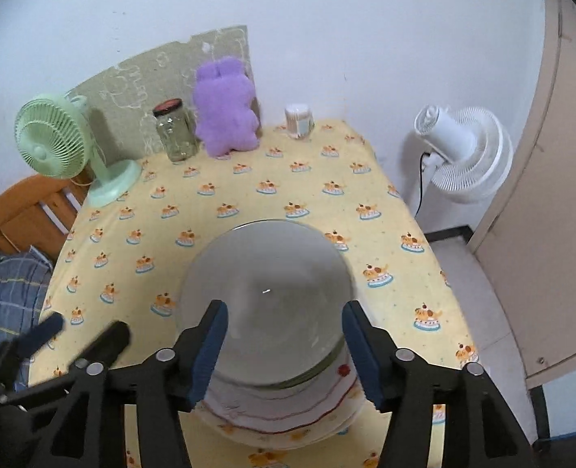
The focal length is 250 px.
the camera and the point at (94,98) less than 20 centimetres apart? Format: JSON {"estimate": false}
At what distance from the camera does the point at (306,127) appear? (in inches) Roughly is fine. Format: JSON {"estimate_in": 21}
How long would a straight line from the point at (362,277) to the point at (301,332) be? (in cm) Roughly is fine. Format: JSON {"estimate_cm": 17}
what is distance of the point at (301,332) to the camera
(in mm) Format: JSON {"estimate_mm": 159}
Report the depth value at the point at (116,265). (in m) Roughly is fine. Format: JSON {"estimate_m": 0.36}
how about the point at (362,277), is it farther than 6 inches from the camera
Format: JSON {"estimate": true}
